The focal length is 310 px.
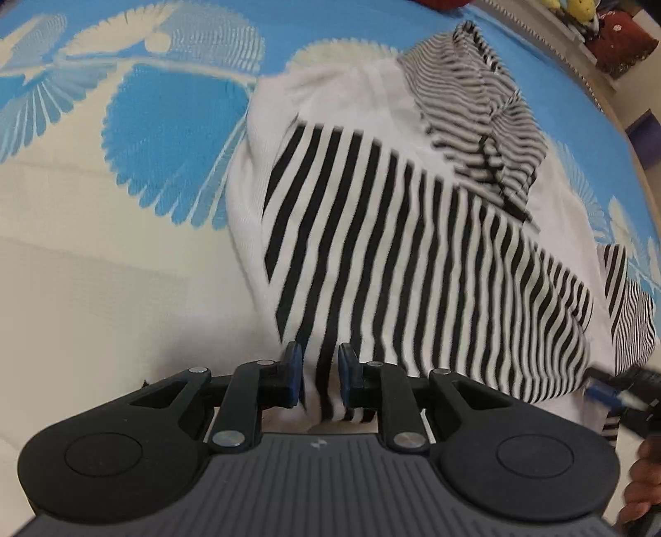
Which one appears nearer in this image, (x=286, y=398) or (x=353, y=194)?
(x=286, y=398)

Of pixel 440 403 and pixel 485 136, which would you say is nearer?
pixel 440 403

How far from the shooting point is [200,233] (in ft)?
0.606

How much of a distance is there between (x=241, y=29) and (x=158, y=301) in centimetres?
30.3

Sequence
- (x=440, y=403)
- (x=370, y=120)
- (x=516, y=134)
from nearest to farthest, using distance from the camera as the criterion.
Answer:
(x=440, y=403), (x=370, y=120), (x=516, y=134)

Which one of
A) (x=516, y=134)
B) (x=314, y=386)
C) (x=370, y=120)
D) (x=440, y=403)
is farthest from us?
(x=516, y=134)

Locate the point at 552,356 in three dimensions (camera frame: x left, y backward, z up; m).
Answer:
(-0.229, -0.232, -0.080)

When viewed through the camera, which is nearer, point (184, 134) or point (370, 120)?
point (184, 134)

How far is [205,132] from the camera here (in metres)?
0.205

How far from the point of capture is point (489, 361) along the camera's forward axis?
209mm

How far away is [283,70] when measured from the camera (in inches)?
9.67

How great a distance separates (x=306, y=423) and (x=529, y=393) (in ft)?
0.654

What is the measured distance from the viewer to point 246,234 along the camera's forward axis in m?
0.182

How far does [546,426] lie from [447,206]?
21.1 centimetres

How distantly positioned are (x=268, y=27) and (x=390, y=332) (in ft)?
1.135

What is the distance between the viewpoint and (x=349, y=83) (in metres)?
0.243

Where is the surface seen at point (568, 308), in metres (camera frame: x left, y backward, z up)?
(-0.263, -0.248, -0.036)

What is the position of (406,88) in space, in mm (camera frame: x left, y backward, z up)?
(-81, -249, 180)

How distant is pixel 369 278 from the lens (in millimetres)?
202

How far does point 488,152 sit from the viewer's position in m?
0.257

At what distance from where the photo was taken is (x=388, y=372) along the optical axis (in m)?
0.095

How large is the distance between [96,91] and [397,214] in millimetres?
296

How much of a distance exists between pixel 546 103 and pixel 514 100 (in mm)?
252
